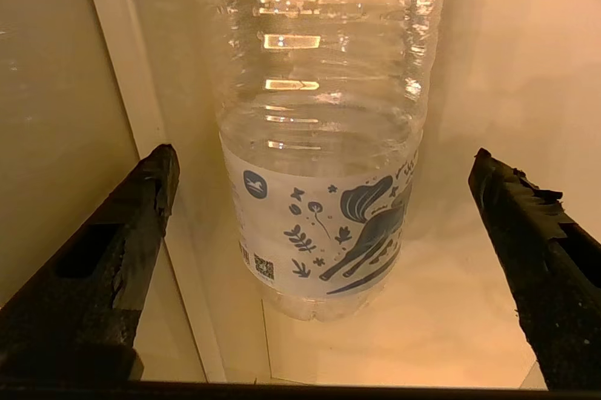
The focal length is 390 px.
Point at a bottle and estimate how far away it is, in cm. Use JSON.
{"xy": [324, 146], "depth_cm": 11.8}
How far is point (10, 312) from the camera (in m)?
0.064
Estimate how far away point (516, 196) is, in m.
0.099
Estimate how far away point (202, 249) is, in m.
0.159
